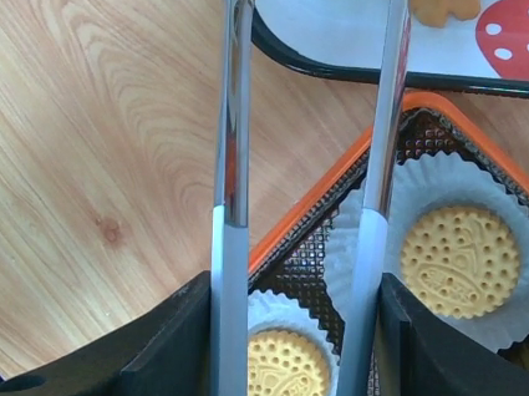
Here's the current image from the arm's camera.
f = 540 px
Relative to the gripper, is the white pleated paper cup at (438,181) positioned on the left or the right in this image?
right
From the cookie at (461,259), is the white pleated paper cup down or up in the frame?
up
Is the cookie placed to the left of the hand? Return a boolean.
False
